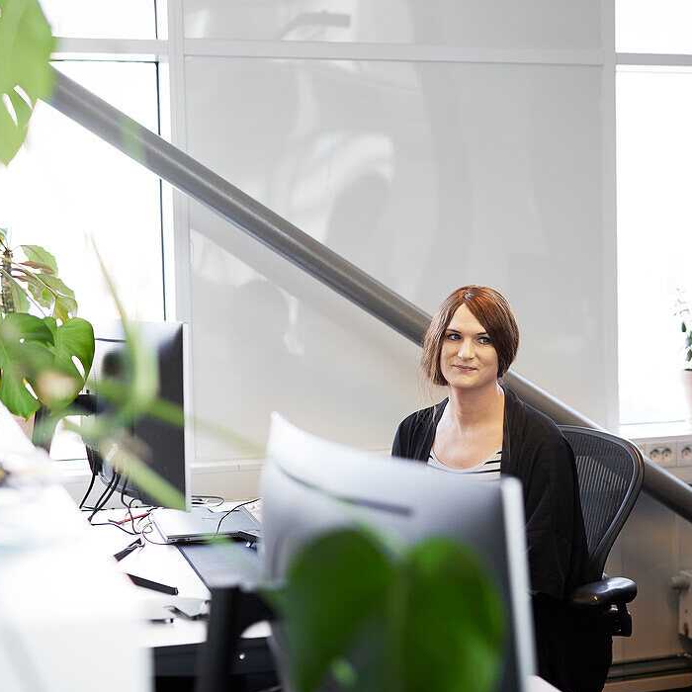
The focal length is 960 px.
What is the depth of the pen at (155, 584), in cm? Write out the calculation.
Opposite edges: (126, 576), (178, 592)
Actual size parallel to the image plane ~ 10.7 cm
Size in pixels = sqrt((178 - 126)**2 + (592 - 576)**2) = 54 px
Distance = focal length * actual size / size in pixels = 960 * 10.7 / 54 = 190.2 cm
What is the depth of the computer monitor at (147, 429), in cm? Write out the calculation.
Opposite edges: (142, 322), (145, 503)
Actual size parallel to the image plane ~ 37.7 cm
Size in pixels = sqrt((145 - 142)**2 + (503 - 322)**2) = 181 px
Distance = focal length * actual size / size in pixels = 960 * 37.7 / 181 = 200.0 cm
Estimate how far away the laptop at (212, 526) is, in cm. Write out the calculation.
Opposite edges: (154, 526), (260, 523)
Actual size parallel to the image plane ~ 26.4 cm
Size in pixels = sqrt((260 - 154)**2 + (526 - 523)**2) = 106 px
Distance = focal length * actual size / size in pixels = 960 * 26.4 / 106 = 239.1 cm
